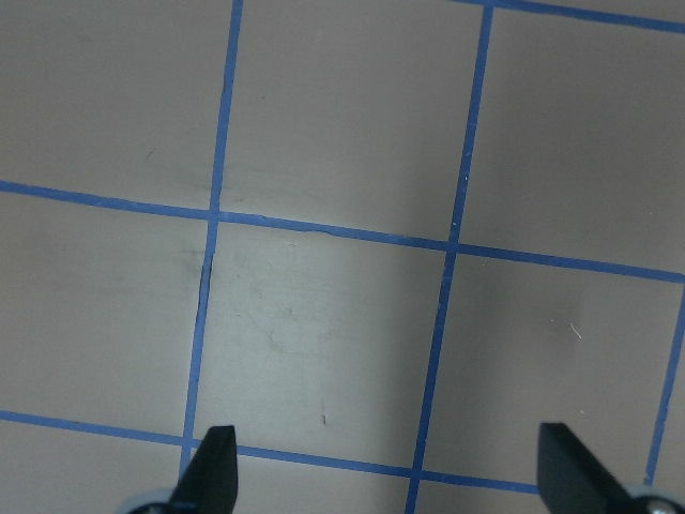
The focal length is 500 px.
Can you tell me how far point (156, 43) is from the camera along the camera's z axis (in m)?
0.482

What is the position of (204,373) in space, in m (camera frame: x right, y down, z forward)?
(-0.146, 0.120, 0.509)

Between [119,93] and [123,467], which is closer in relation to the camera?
[119,93]

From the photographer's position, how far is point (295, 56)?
481mm

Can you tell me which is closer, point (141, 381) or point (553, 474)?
point (553, 474)

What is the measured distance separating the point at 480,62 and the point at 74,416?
545mm

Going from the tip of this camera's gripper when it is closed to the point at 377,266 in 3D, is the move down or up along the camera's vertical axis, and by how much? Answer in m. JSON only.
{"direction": "up", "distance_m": 0.048}

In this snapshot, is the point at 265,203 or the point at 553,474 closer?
the point at 553,474

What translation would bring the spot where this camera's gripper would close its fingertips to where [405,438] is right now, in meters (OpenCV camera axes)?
(0.048, 0.130, 0.351)

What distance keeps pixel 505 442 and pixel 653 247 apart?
0.809ft

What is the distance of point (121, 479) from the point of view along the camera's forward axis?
20.45 inches

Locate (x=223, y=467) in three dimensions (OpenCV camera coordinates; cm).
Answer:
(-3.3, 5.6, 13.2)

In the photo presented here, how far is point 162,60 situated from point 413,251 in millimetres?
310

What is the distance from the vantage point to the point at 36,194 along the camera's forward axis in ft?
1.627

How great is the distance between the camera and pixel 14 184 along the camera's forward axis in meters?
0.495

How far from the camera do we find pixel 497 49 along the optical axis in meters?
0.478

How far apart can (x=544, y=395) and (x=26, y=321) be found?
53.6cm

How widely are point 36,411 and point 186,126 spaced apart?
0.335m

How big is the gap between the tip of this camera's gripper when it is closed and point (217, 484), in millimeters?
57

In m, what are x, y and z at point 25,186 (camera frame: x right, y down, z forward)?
(-0.323, -0.070, 0.495)

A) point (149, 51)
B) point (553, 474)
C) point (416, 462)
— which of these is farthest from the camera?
point (416, 462)

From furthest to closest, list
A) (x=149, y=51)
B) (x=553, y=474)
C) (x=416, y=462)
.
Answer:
(x=416, y=462), (x=149, y=51), (x=553, y=474)

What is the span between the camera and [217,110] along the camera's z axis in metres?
0.487

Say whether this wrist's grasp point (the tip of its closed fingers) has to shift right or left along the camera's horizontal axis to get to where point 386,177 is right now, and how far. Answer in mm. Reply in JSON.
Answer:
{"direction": "right", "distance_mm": 27}

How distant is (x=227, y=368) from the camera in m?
0.508

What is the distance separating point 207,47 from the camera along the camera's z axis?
48.2 cm

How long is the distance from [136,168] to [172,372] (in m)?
0.209
